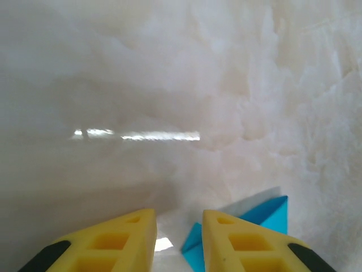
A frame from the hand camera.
1. Is the paper located at <266, 215> less than 2.6 cm away from the gripper tips or not? Reply YES or NO.
NO
